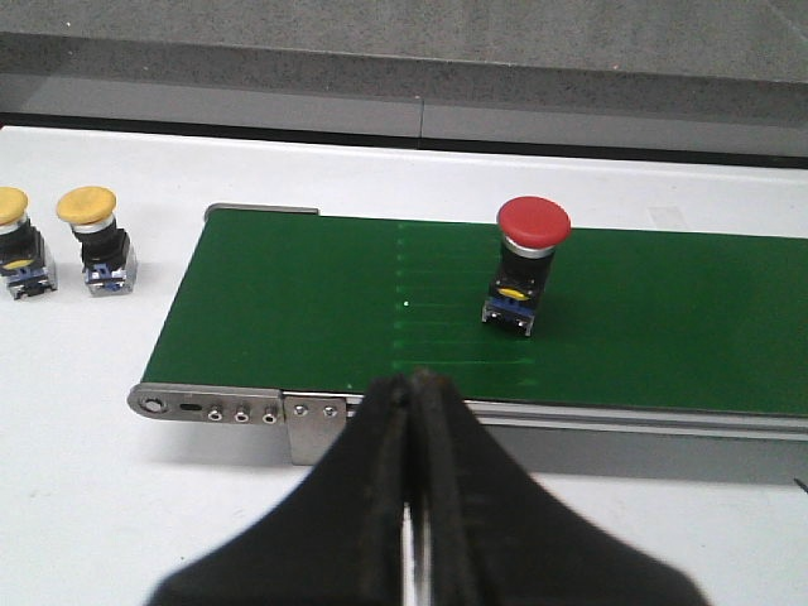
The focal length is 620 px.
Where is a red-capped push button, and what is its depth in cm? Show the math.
Location: (534, 221)
Opposite edges: (498, 222), (570, 222)
Size in the image = 570 - 498 = 72 px
True size ≈ 3.8 cm
Distance = focal length * true size / size in the image = 620 * 3.8 / 72 = 32.7 cm
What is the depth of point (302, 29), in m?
0.584
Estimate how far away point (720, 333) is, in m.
0.372
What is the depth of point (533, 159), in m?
0.621
